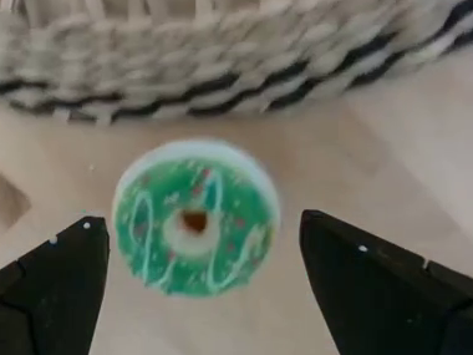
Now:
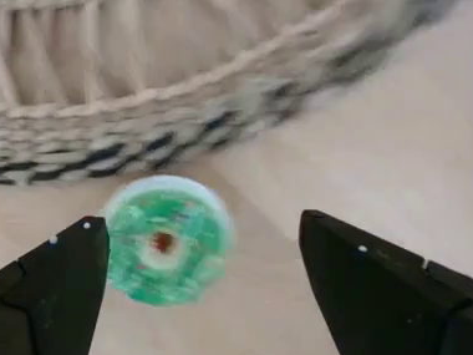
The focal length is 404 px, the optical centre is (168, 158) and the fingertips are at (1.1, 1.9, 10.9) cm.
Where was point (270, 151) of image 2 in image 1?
[435, 89]
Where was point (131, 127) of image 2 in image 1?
[251, 50]
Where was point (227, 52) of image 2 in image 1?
out of view
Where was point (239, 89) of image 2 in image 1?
[405, 0]
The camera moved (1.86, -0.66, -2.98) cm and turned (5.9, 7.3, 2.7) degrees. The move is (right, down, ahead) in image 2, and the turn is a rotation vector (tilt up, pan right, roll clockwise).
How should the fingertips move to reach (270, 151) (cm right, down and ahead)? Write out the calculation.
Match in image 1: (435, 89)
Lens distortion: small
Corrected for the turn = (435, 89) rotated by (-5.9, -7.3, -2.7) degrees = (361, 124)
Disparity in x = 361 - 270 = 91 px
Pixels from centre = 361 - 168 = 193 px
Depth = (focal length × move right - pixels from centre × move ahead) / disparity = (404 × 1.86 - 193 × (-2.98)) / 91 = (751.44 - (-575.14)) / 91 = 1326.58 / 91 = 14.6 cm
Right of the camera = (x - centre x) × depth / focal length = (270 - 168) × 14.6 / 404 = 3.7 cm
Down from the camera = (y - centre y) × depth / focal length = (151 - 158) × 14.6 / 404 = -0.3 cm
From the fingertips = (right, down, depth) - fingertips = (3.7, -0.3, 14.6) - (1.1, 1.9, 10.9) = (2.6, -2.2, 3.7) cm
Between the fingers? no
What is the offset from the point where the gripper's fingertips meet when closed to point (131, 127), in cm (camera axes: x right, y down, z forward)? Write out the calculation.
Match in image 1: (251, 50)
Lens distortion: small
Corrected for the turn = (251, 50) rotated by (-5.9, -7.3, -2.7) degrees = (193, 93)
Disparity in x = 193 - 131 = 62 px
Pixels from centre = 193 - 168 = 25 px
Depth = (focal length × move right - pixels from centre × move ahead) / disparity = (404 × 1.86 - 25 × (-2.98)) / 62 = (751.44 - (-74.5)) / 62 = 825.94 / 62 = 13.3 cm
Right of the camera = (x - centre x) × depth / focal length = (131 - 168) × 13.3 / 404 = -1.2 cm
Down from the camera = (y - centre y) × depth / focal length = (127 - 158) × 13.3 / 404 = -1.0 cm
From the fingertips = (right, down, depth) - fingertips = (-1.2, -1.0, 13.3) - (1.1, 1.9, 10.9) = (-2.3, -2.9, 2.4) cm
Between the fingers? no
